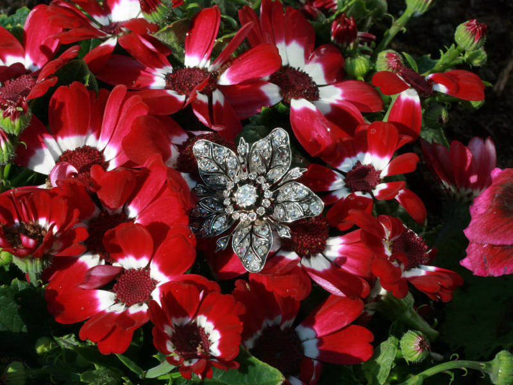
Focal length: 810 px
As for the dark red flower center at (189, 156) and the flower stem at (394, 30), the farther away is the flower stem.
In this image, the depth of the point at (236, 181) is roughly 8 inches.
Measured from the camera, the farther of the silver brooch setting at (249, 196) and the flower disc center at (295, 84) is the flower disc center.
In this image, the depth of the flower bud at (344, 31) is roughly 10 inches.
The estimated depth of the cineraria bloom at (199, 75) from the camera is 9 inches.
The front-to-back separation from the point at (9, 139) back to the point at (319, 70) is 2 inches.
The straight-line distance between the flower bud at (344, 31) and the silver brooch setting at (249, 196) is 3 inches.
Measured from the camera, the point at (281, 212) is 8 inches away.
